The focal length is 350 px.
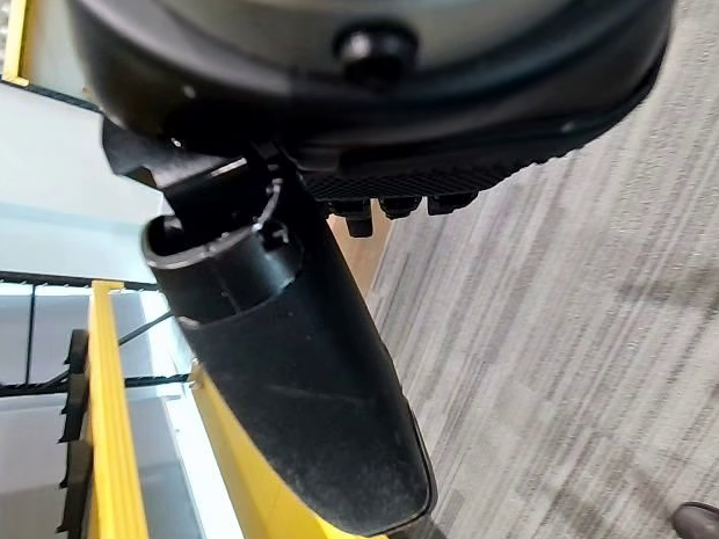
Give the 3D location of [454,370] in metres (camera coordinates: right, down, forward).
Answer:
(0.218, 0.233, 0.805)

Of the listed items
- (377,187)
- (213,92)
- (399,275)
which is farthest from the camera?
(399,275)

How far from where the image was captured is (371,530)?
9.8cm

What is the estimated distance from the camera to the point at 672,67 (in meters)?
0.548

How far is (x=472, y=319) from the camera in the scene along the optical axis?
0.784 metres

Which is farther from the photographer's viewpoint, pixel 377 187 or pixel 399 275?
pixel 399 275

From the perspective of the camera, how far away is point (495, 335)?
2.416 ft

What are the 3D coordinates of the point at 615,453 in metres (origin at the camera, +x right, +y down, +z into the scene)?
(0.407, 0.294, 0.549)

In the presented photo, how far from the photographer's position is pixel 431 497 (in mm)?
106

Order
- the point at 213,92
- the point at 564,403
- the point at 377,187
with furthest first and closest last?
the point at 564,403 > the point at 377,187 > the point at 213,92

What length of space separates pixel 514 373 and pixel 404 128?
743mm

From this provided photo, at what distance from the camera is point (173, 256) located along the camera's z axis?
6.8 centimetres

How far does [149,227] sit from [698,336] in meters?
0.680

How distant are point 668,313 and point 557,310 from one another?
0.159 metres

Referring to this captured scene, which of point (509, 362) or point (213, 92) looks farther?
point (509, 362)

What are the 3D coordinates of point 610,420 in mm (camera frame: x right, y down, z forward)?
(406, 244, 560)

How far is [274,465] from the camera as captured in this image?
0.288 ft

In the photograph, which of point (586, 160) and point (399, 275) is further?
point (399, 275)

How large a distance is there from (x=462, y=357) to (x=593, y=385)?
10.29 inches

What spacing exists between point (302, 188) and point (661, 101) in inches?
28.67

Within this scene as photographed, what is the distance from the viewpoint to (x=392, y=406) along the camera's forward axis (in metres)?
0.091

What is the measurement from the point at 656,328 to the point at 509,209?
13.25 inches

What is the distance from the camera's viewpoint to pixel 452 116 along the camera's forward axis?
0.052 metres
